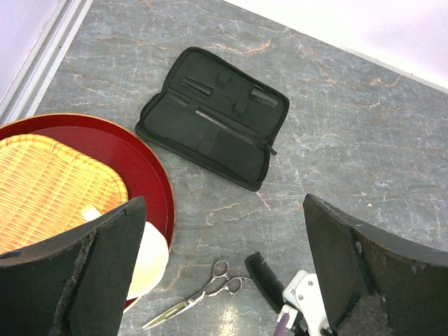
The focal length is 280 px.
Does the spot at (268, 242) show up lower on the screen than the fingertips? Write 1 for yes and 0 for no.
1.
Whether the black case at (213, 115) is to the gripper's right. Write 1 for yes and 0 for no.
0
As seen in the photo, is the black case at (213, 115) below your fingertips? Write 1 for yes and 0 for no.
0.
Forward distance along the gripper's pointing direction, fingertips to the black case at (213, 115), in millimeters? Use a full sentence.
The gripper's remaining advance to be level with the black case at (213, 115) is 299 millimeters.
